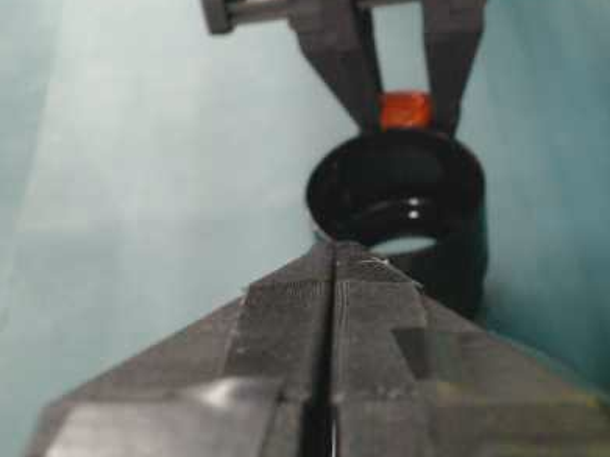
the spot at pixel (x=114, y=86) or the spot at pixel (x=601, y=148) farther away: the spot at pixel (x=114, y=86)
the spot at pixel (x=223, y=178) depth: 51.9 cm
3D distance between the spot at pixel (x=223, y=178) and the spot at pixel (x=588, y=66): 20.9 cm
